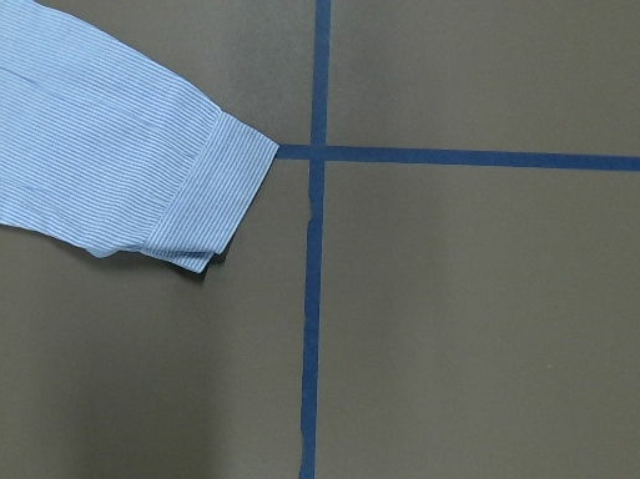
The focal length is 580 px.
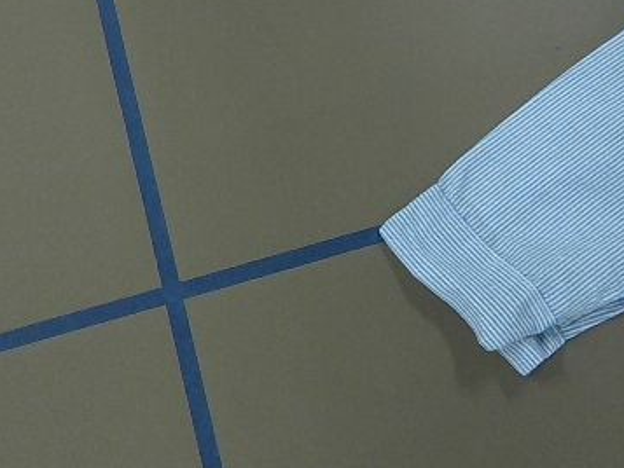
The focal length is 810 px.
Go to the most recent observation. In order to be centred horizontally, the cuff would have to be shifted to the left.
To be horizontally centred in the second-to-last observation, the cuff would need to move right.
